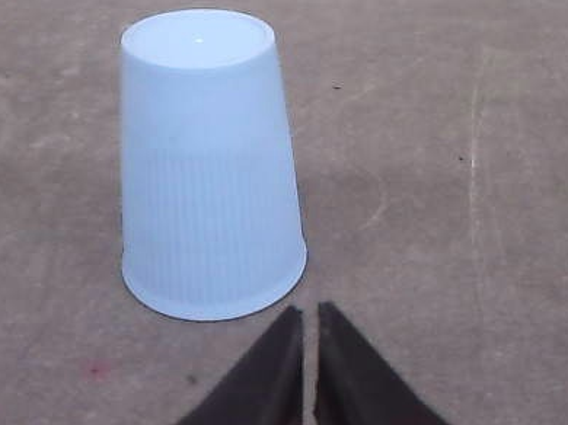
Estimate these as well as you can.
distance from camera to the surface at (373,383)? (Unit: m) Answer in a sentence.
The depth at the surface at (373,383) is 0.094 m.
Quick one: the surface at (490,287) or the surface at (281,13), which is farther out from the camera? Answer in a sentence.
Of the pair the surface at (281,13) and the surface at (490,287), the one farther out is the surface at (281,13).
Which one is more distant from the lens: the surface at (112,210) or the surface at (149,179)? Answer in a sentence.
Of the surface at (112,210) and the surface at (149,179), the one with the larger depth is the surface at (112,210).
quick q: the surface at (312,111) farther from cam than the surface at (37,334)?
yes
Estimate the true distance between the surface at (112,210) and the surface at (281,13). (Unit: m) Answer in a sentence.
In the real scene, the surface at (112,210) and the surface at (281,13) are separated by 0.290 m, point to point.
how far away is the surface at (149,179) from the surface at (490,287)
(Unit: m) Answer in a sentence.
The surface at (149,179) lies at a distance from the surface at (490,287) of about 0.154 m.
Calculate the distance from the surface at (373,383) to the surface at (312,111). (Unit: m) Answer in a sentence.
The real-world distance between the surface at (373,383) and the surface at (312,111) is approximately 0.337 m.
